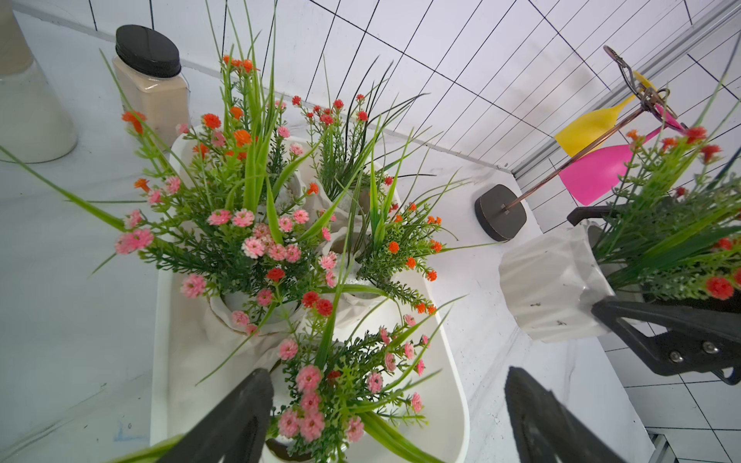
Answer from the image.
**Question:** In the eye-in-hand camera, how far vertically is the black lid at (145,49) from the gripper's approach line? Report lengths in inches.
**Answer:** 4.6 inches up

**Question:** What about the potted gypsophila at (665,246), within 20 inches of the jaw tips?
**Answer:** yes

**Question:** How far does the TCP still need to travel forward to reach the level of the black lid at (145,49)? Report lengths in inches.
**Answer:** 7.7 inches

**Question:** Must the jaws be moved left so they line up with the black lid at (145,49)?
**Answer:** yes

